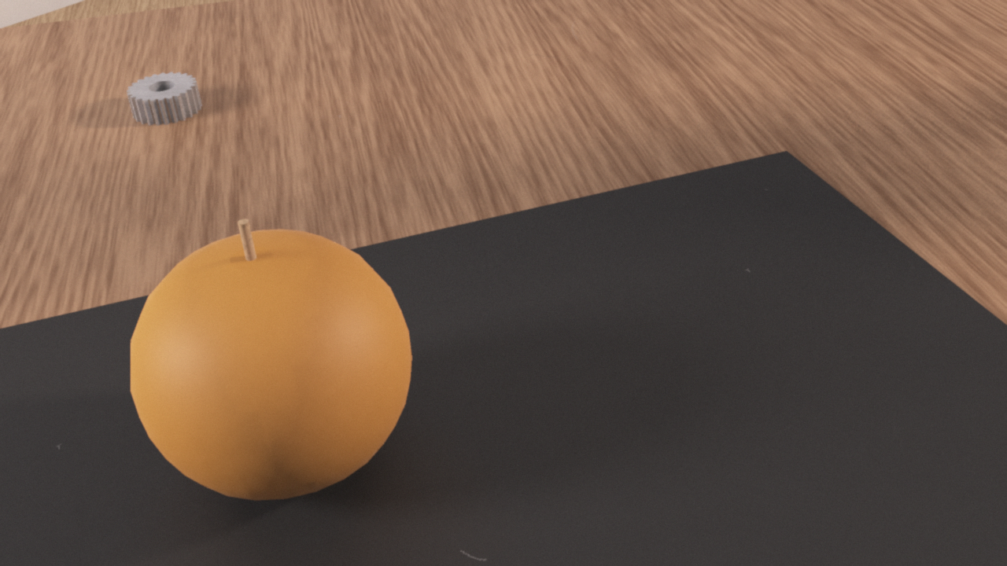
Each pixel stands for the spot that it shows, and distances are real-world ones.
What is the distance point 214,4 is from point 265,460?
407mm

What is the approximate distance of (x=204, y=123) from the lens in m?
0.460

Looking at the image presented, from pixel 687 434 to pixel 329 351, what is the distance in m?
0.104

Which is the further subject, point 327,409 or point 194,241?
point 194,241

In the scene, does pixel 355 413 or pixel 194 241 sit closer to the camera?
pixel 355 413

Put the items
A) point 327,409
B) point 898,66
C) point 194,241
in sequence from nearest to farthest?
point 327,409
point 194,241
point 898,66

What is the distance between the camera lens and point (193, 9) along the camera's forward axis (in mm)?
576

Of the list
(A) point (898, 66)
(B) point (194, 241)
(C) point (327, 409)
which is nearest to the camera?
(C) point (327, 409)

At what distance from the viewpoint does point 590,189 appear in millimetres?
398

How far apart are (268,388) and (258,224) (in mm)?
164

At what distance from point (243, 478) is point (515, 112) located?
0.822 feet

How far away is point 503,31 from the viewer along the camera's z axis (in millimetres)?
531

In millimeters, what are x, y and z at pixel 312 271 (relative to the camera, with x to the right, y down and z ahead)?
(-45, -3, 249)

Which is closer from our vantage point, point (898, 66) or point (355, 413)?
point (355, 413)

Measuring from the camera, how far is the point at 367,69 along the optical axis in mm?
499

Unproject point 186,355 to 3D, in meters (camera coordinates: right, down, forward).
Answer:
(-0.071, 0.016, 0.237)

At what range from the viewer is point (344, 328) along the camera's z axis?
244mm

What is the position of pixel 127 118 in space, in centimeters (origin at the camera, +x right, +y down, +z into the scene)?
(-16.7, -7.3, 46.8)

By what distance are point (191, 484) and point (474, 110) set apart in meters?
0.231

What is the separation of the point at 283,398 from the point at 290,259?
0.115 feet

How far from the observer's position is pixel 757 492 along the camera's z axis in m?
0.268

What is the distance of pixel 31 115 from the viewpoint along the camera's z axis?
1.556ft

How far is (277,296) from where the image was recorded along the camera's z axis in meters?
0.241
